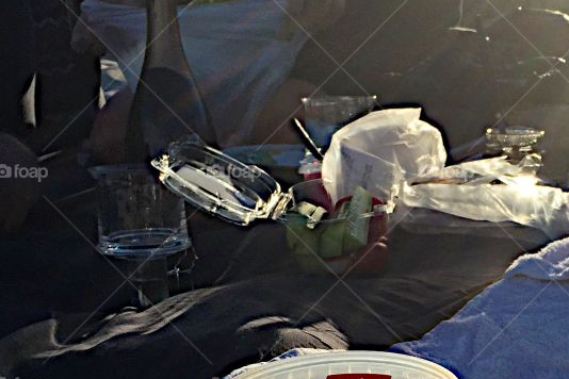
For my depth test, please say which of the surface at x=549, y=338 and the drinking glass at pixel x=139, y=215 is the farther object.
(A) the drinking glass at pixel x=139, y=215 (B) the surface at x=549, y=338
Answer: A
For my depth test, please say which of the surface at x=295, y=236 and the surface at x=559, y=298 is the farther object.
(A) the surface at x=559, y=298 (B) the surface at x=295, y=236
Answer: B
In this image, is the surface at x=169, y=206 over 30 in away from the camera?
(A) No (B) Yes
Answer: B
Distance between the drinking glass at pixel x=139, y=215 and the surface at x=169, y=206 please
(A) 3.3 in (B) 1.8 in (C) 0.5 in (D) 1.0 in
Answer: D
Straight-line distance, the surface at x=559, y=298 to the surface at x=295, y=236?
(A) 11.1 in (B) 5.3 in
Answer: A
